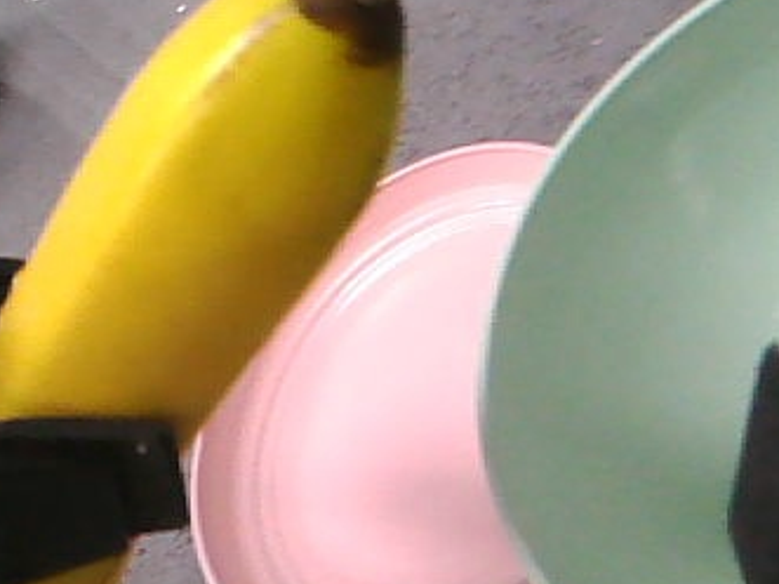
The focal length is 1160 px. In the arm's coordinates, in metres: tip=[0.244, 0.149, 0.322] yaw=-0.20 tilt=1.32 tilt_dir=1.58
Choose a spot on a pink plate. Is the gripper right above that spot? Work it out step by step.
Pink plate: pixel (351, 538)
Spot straight below the gripper: below the image
Offset right in the image ≈ -0.161 m
Offset up in the image ≈ 0.162 m
Image right, in the arm's axes = (cos(yaw), sin(yaw)) = (cos(-0.20), sin(-0.20)) = (0.980, -0.199)
Image up, in the arm's axes = (-sin(yaw), cos(yaw)) = (0.199, 0.980)
Move = offset right · image right + offset up · image up = -0.161 · (0.980, -0.199) + 0.162 · (0.199, 0.980) = (-0.126, 0.191) m
Target = tip + move = (0.244, 0.149) + (-0.126, 0.191) = (0.118, 0.340) m
Distance to move = √((-0.126)² + 0.191²) = 0.229 m
Lined up (within 0.02 m)? 0.229 ≥ 0.02, so no
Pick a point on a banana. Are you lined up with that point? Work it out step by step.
Banana: pixel (241, 149)
Spot straight below the gripper: below the image
Offset right in the image ≈ -0.009 m
Offset up in the image ≈ 0.051 m
Image right, in the arm's axes = (cos(yaw), sin(yaw)) = (cos(-0.20), sin(-0.20)) = (0.980, -0.199)
Image up, in the arm's axes = (-sin(yaw), cos(yaw)) = (0.199, 0.980)
Move = offset right · image right + offset up · image up = -0.009 · (0.980, -0.199) + 0.051 · (0.199, 0.980) = (0.001, 0.052) m
Target = tip + move = (0.244, 0.149) + (0.001, 0.052) = (0.245, 0.201) m
Distance to move = √(0.001² + 0.052²) = 0.052 m
Lined up (within 0.02 m)? 0.052 ≥ 0.02, so no
